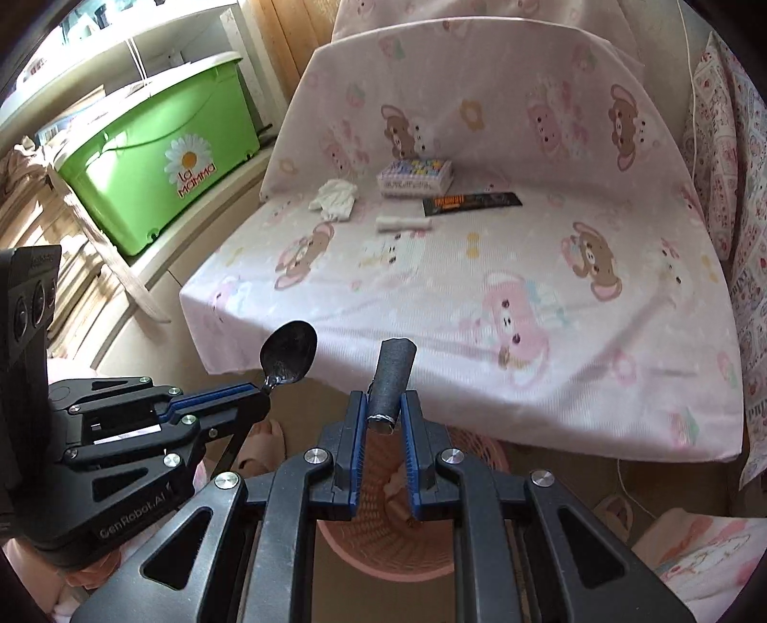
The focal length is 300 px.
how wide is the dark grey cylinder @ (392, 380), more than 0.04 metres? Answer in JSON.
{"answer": false}
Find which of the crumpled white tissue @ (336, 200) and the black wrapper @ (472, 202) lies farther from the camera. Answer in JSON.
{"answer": "crumpled white tissue"}
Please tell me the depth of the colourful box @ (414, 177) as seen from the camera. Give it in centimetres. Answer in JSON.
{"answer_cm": 27.7}
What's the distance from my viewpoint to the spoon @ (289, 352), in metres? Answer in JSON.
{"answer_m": 0.161}
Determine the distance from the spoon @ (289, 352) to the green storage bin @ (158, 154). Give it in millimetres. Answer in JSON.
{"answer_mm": 502}
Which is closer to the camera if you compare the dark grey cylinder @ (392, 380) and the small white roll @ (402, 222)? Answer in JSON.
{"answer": "dark grey cylinder"}
